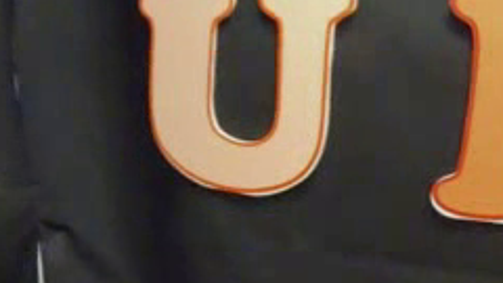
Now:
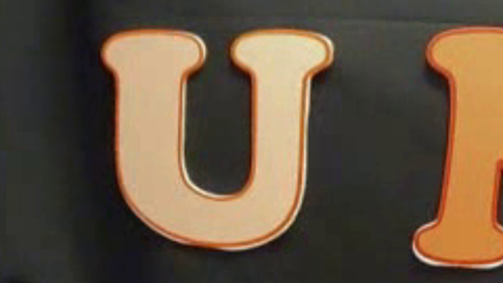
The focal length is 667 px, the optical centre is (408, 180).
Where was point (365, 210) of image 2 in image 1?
[387, 160]
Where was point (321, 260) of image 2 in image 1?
[342, 209]
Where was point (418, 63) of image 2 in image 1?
[442, 12]
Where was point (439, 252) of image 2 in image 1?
[458, 205]
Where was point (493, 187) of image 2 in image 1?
out of view
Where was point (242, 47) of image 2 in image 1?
out of view
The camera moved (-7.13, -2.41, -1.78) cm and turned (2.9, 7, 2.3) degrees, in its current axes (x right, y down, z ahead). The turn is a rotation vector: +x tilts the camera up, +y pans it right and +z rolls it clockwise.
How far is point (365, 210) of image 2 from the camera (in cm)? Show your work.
In image 1: (387, 160)
Lens distortion: small
Without the rotation = (387, 160) rotated by (-2.9, -7, -2.3) degrees = (305, 196)
Disparity in x = 305 − 365 = -60 px
Pixels from centre = 305 − 408 = -103 px
Depth = (focal length × move right − pixels from centre × move ahead) ÷ disparity = (667 × (-7.13) − (-103) × (-1.78)) ÷ (-60) = (-4755.71 − 183.34) ÷ (-60) = -4939.05 ÷ (-60) = 82.3 cm
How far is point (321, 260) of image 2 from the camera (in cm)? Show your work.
In image 1: (342, 209)
Lens distortion: too large to triangulate
Depth ≈ 83.5 cm
